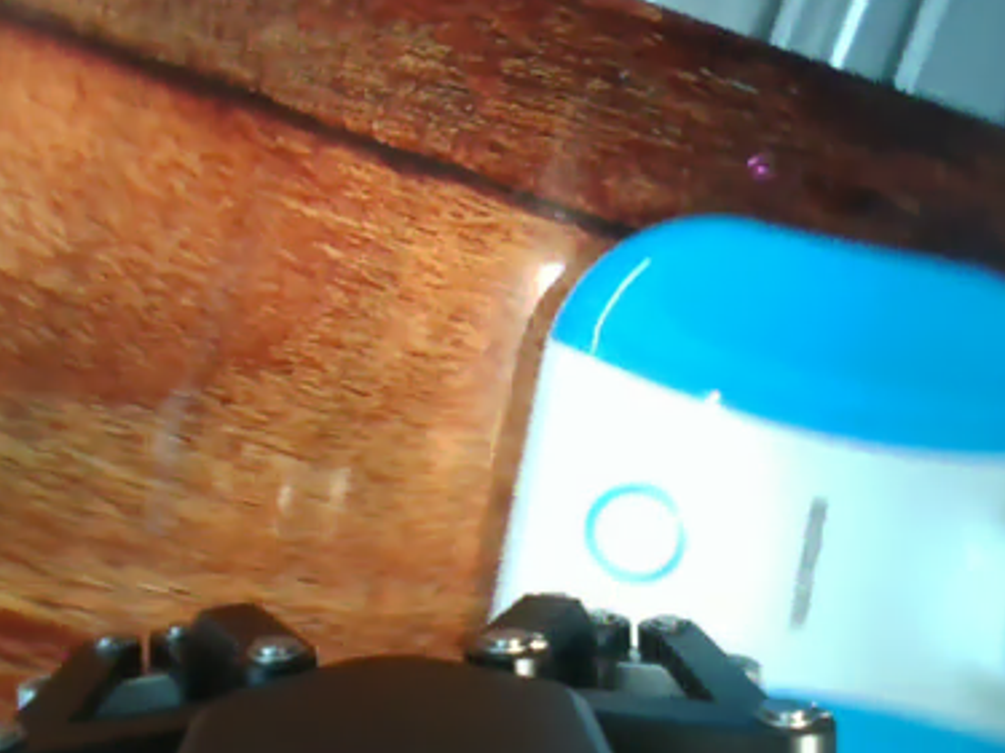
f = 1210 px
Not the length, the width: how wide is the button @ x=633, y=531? I'd estimate 25 mm.
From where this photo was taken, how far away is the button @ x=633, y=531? That's 318 mm.
